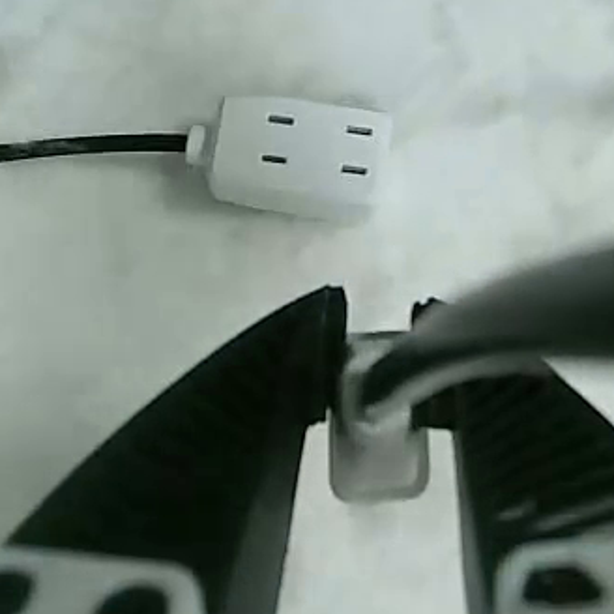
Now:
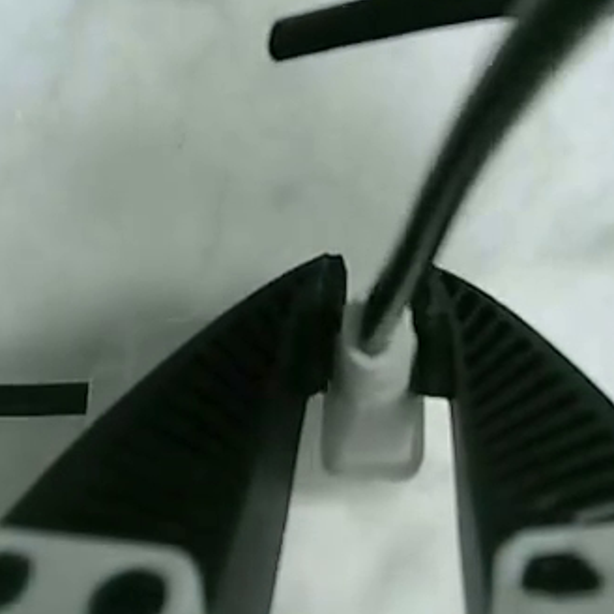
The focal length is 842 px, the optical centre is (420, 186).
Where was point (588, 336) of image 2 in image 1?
[486, 164]
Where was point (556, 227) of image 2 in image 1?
[466, 103]
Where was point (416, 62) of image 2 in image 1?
[379, 12]
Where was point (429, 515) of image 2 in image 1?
[390, 268]
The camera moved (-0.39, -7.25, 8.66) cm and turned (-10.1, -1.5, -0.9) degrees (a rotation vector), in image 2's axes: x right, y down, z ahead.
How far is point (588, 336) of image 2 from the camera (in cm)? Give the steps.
In image 1: (486, 164)
Lens distortion: small
With the camera's turn undone = (486, 164) rotated by (10.1, 1.5, 0.9) degrees = (511, 14)
Disparity in y = 14 − 336 = -322 px
Pixels from centre = 14 − 186 = -172 px
Depth = (focal length × move down − pixels from centre × move ahead) / disparity = (842 × (-7.25) − (-172) × 8.66) / (-322) = (-6104.5 − (-1489.52)) / (-322) = -4614.98 / (-322) = 14.3 cm
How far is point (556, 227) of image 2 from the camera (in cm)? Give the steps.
In image 1: (466, 103)
Lens distortion: small
With the camera's turn undone = (466, 103) rotated by (10.1, 1.5, 0.9) degrees = (493, -50)
Disparity in y = -50 − 227 = -277 px
Pixels from centre = -50 − 186 = -236 px
Depth = (focal length × move down − pixels from centre × move ahead) / disparity = (842 × (-7.25) − (-236) × 8.66) / (-277) = (-6104.5 − (-2043.76)) / (-277) = -4060.74 / (-277) = 14.7 cm
